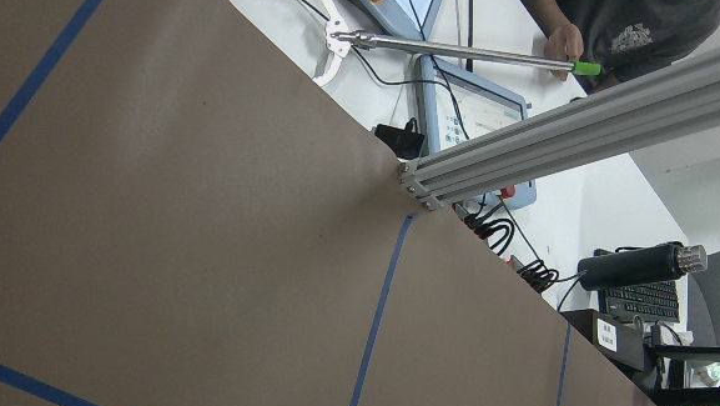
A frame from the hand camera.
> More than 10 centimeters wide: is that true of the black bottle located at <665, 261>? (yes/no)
No
